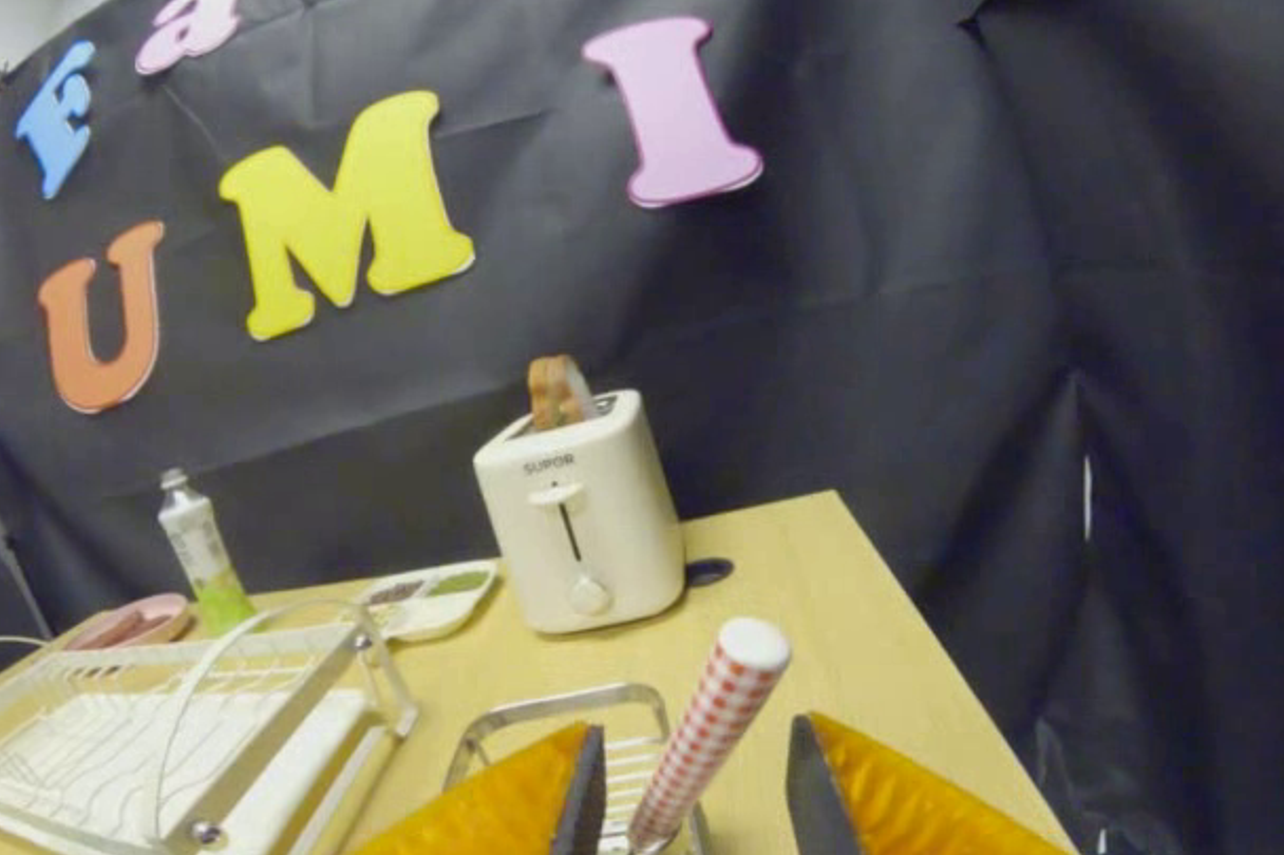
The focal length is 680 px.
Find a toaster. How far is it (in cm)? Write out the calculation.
Position in the image: (577, 511)
Edge pixels: (497, 545), (668, 492)
Span in the image = √((668 - 497)² + (545 - 492)²) = 179 px
Actual span ≈ 13.4 cm
Distance from the camera = focal length × actual span / span in the image = 680 × 13.4 / 179 = 50.9 cm
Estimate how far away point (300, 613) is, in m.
0.672
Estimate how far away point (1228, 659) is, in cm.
51.2
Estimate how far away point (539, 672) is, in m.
0.439
